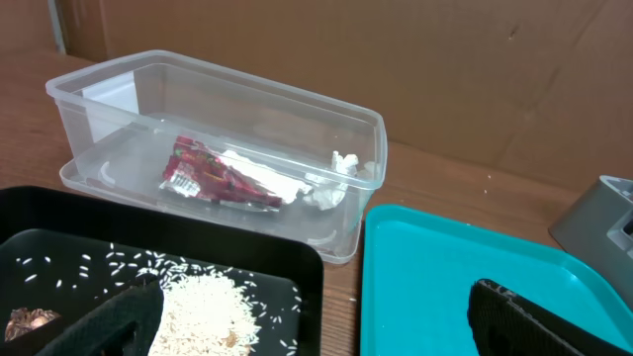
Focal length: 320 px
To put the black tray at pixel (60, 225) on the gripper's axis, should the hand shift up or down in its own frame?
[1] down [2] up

1

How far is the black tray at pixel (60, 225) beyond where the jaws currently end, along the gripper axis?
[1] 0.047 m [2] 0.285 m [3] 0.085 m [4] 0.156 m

4

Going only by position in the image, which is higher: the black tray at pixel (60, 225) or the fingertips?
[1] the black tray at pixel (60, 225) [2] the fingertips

1

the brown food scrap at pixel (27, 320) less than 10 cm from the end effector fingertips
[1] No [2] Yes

1

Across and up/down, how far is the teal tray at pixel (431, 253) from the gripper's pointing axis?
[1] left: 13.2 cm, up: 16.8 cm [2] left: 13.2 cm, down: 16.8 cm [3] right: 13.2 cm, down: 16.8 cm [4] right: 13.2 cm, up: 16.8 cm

3

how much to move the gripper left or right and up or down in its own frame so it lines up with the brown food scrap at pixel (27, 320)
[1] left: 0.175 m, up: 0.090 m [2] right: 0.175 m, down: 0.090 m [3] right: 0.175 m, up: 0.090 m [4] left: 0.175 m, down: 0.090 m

4

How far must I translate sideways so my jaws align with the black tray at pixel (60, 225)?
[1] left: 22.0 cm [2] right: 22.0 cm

1

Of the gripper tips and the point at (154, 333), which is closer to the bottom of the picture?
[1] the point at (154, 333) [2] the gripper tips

1

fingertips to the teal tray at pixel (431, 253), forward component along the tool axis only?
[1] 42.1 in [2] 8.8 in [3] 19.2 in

2

